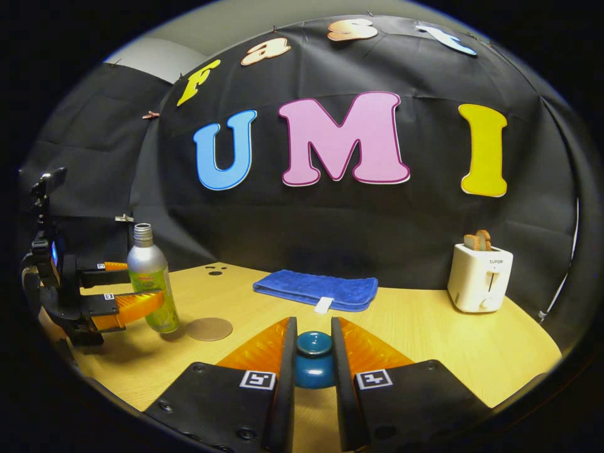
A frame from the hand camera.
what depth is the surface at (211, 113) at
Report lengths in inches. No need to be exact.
29 in
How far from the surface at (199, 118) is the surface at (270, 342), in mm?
1092 mm
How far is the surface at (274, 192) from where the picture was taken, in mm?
656 mm
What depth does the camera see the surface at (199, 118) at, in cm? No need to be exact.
78 cm
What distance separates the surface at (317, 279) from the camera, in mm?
630 mm
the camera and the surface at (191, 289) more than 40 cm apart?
yes
